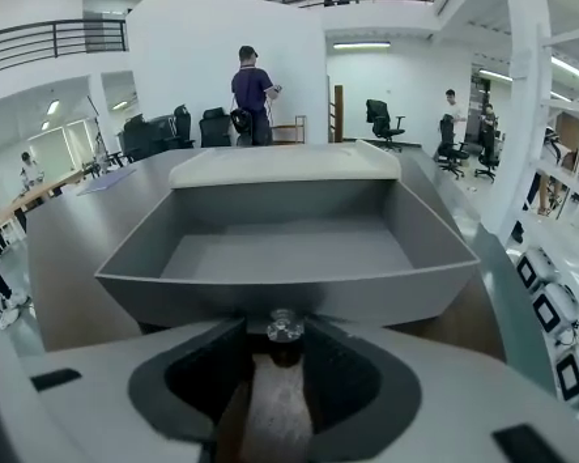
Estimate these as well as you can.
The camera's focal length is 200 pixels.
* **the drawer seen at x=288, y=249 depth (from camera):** 0.195 metres.
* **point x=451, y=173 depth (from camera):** 3.446 metres.
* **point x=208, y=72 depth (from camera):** 2.385 metres.
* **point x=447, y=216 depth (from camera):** 0.250 metres.
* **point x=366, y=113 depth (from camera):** 4.157 metres.
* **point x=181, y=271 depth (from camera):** 0.174 metres.
